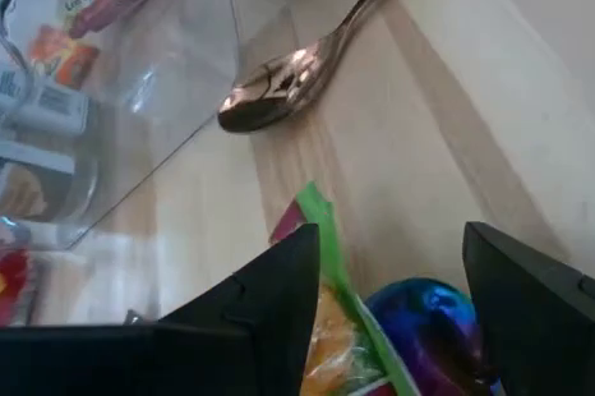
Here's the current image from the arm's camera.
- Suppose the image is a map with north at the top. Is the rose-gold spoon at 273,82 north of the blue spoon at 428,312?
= yes
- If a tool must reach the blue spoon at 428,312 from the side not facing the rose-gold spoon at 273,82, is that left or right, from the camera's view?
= right
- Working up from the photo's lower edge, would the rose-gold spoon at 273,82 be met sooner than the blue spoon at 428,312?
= no
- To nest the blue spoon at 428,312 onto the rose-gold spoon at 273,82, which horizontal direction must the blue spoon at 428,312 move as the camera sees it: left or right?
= left
